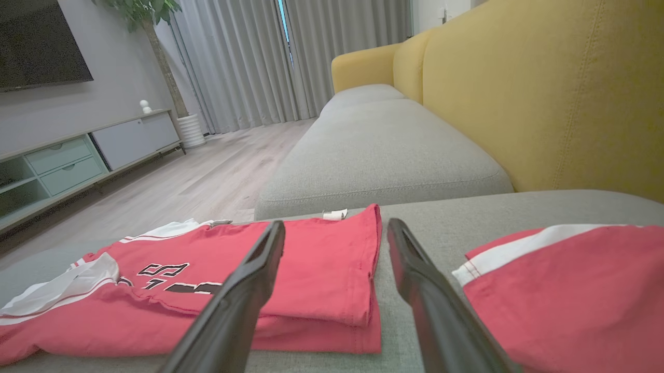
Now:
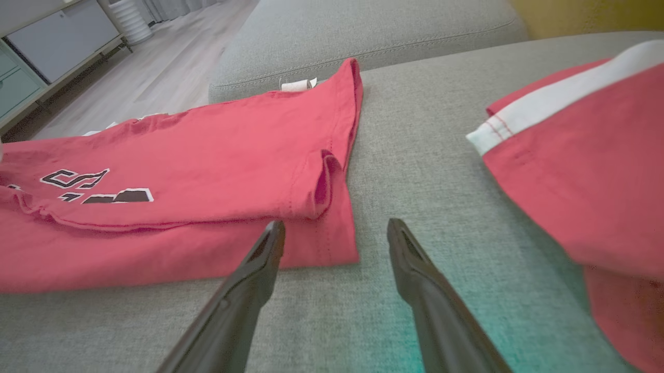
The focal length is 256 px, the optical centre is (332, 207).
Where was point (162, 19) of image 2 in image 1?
[215, 132]
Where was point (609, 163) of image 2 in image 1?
[535, 300]
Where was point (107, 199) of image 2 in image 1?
[188, 288]
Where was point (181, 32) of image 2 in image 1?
[229, 144]
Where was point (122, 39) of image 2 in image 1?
[180, 143]
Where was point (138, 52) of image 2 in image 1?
[190, 154]
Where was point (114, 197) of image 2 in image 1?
[195, 287]
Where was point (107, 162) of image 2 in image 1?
[186, 257]
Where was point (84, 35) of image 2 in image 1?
[151, 138]
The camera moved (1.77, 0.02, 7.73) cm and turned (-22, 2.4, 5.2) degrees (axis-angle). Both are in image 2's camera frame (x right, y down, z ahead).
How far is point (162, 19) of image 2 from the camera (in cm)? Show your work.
In image 1: (215, 132)
Lens distortion: too large to triangulate
Depth ~ 293.6 cm
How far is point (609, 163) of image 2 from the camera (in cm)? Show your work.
In image 1: (535, 300)
Lens distortion: too large to triangulate
Depth ~ 9.1 cm
